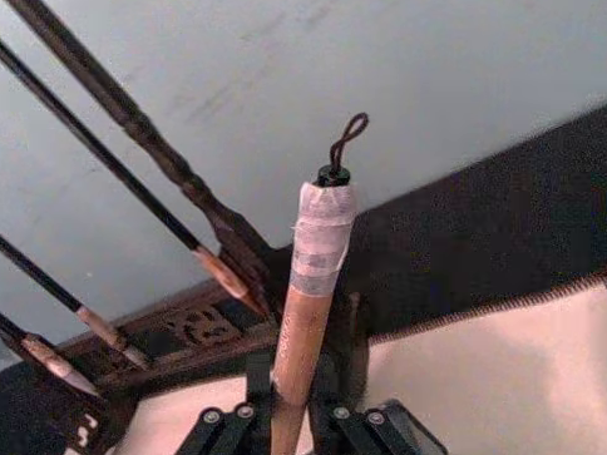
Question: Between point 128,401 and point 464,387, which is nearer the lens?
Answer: Point 464,387.

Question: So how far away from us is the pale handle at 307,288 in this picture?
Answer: 13.0cm.

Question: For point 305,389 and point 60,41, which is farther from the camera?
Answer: Point 60,41.

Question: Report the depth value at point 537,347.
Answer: 26.0cm.

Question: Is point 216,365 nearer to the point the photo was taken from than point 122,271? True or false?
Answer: True.

